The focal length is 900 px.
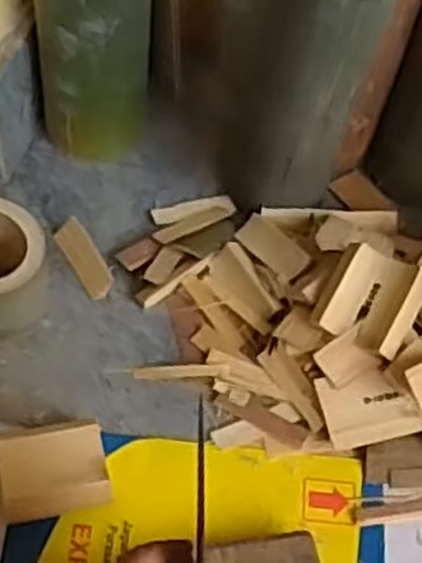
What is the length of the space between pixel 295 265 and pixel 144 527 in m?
0.24

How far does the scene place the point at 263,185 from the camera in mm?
748

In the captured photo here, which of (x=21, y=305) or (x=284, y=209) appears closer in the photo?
(x=21, y=305)

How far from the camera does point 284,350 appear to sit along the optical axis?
671 millimetres

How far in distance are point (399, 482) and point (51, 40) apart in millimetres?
436

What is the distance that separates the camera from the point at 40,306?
26.96 inches

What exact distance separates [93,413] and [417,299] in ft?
0.83

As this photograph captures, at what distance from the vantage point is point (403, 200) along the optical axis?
2.561 feet

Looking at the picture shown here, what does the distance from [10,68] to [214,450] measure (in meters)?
0.35

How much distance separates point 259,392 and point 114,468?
0.12 metres

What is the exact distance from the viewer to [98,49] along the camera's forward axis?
2.386 feet

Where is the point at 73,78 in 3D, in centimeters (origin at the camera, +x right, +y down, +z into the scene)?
(-11.2, -16.3, 74.7)

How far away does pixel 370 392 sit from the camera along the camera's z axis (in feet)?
2.13

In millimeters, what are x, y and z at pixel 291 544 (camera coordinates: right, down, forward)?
(52, 171, 567)

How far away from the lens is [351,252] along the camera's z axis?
2.234 ft

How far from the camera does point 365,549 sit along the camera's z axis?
0.60 m

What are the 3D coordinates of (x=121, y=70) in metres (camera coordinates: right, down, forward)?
(-0.073, -0.171, 0.759)

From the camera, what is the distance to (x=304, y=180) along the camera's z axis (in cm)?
74.0

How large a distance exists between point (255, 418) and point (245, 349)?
0.191 feet
